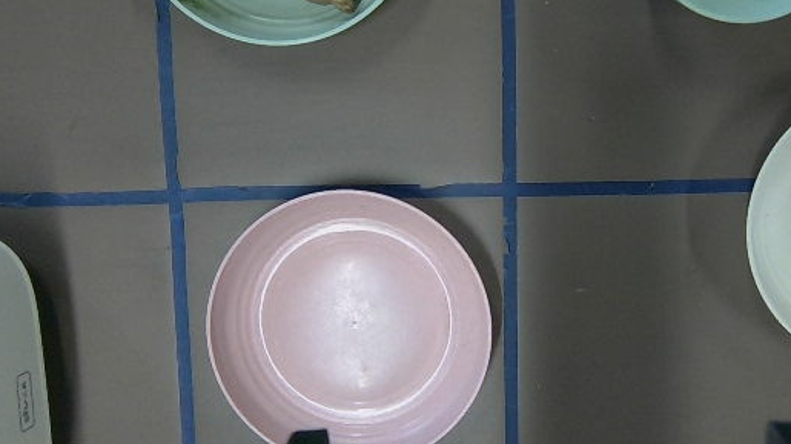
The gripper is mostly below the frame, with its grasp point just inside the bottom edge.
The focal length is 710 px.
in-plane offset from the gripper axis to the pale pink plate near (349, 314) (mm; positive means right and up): -115, -75
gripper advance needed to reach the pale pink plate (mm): 358
